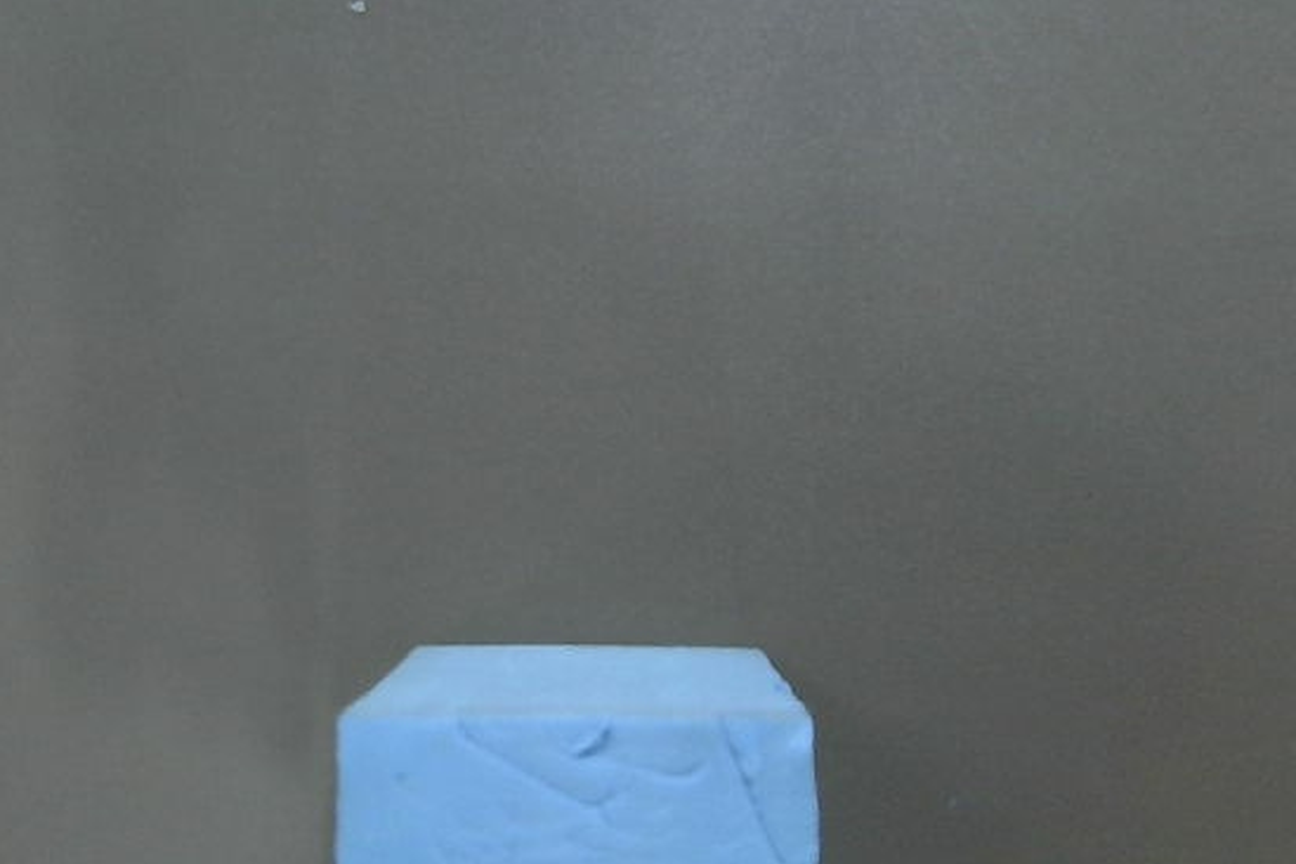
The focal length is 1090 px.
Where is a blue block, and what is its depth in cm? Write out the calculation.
Position in the image: (527, 782)
Edges: (341, 784), (813, 784)
Span in pixels = 813 − 341 = 472 px
True span ≈ 5.9 cm
Distance = focal length × true span ÷ span in pixels = 1090 × 5.9 ÷ 472 = 13.6 cm
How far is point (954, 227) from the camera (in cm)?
19.8
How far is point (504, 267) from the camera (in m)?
0.204
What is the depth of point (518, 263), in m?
0.204
